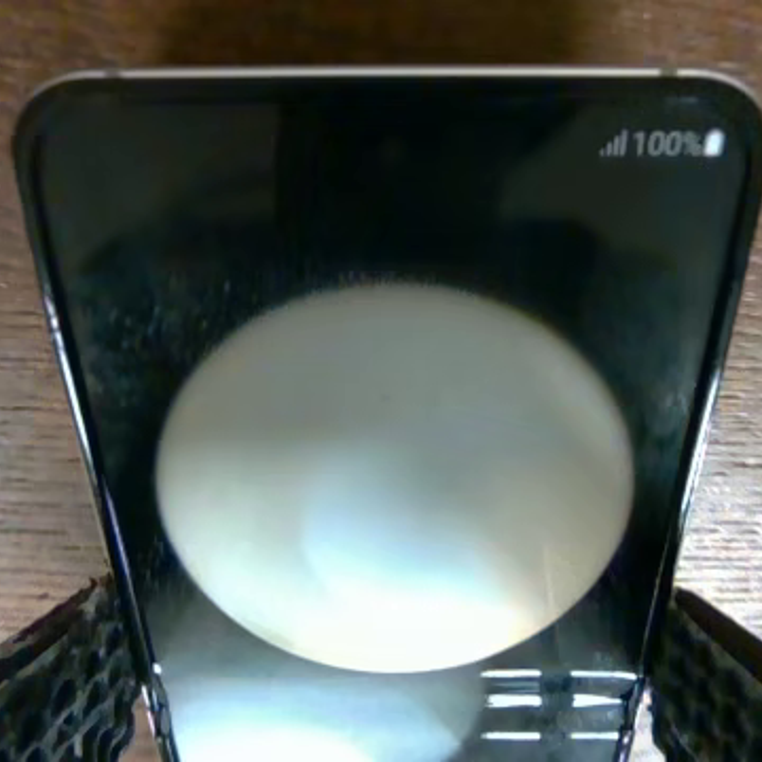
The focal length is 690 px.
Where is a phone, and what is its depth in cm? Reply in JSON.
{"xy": [386, 250], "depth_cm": 6.9}
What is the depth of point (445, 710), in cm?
9.4
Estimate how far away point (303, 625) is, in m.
0.086
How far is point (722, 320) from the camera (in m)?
0.076
